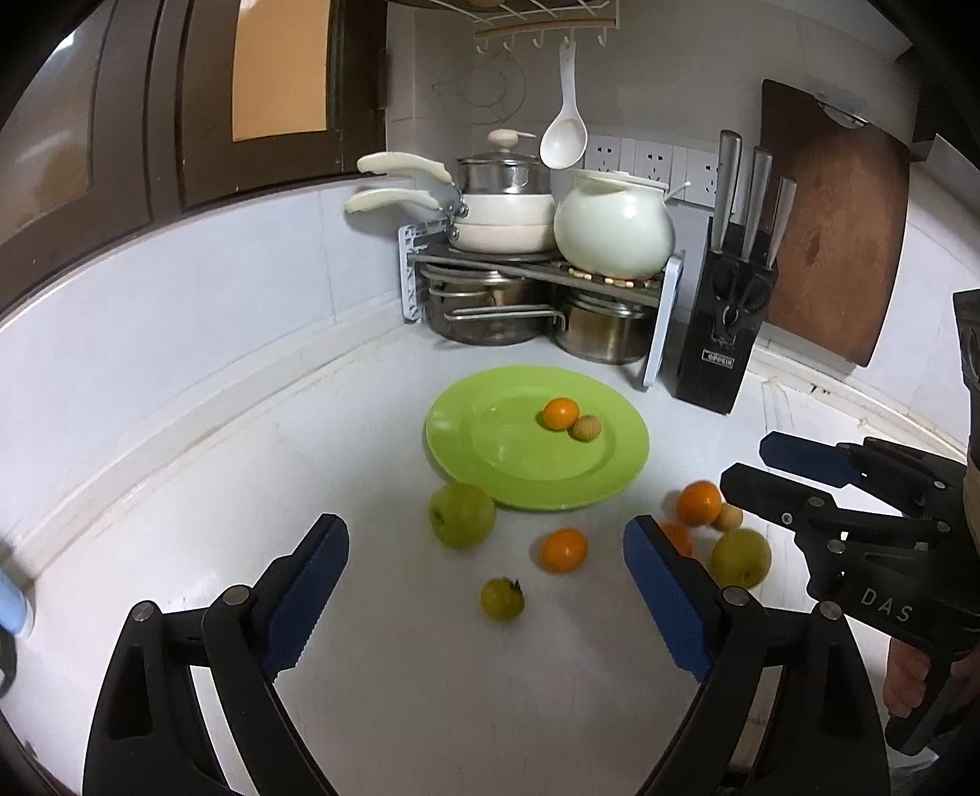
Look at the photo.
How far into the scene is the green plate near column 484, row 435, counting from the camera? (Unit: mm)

It's roughly 379 mm from the lens.

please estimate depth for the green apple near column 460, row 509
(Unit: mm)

253 mm from the camera.

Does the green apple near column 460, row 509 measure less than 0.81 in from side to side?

no

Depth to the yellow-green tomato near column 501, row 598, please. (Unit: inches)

It's 8.6 in away.

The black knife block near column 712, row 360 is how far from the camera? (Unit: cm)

I'd estimate 39.7 cm.

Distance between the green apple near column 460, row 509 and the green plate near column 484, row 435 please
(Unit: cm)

13.4 cm

